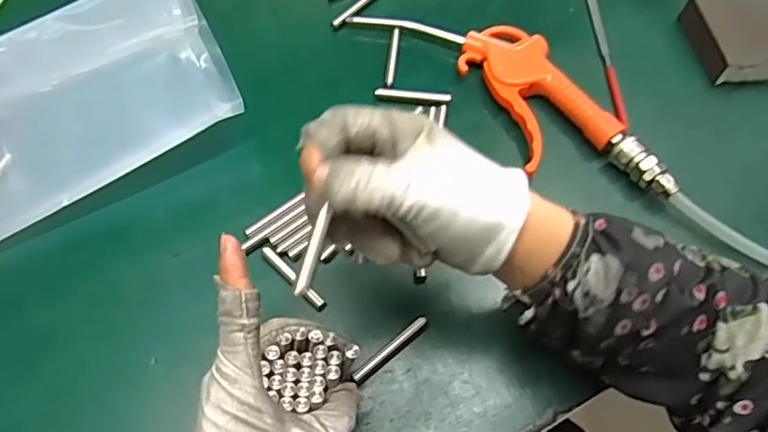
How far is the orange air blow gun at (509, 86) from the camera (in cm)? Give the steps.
Opposite edges: (350, 18), (677, 190)
True size ≈ 28.3 cm
Size in the image = √((677 - 350)² + (190 - 18)²) = 369 px
Focal length ≈ 570 px
Depth = focal length · true size / size in the image = 570 · 28.3 / 369 = 43.7 cm
